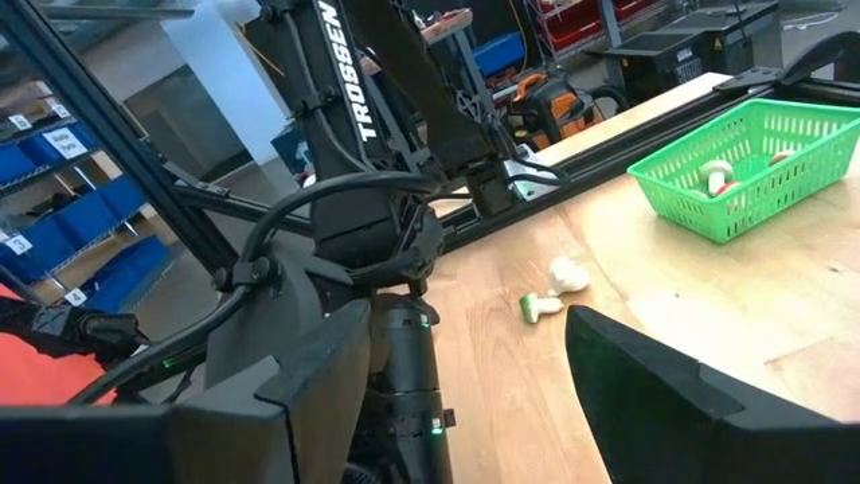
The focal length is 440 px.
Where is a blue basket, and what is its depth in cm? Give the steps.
Pixel: (88, 219)
Edge pixels: (75, 200), (98, 236)
Span in pixels = sqrt((98 - 75)^2 + (236 - 200)^2) = 43 px
Real span ≈ 30.1 cm
Distance from the camera = focal length * real span / span in pixels = 440 * 30.1 / 43 = 308.0 cm
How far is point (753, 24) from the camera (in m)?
1.738
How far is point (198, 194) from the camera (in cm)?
53.1
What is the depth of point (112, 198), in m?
3.417
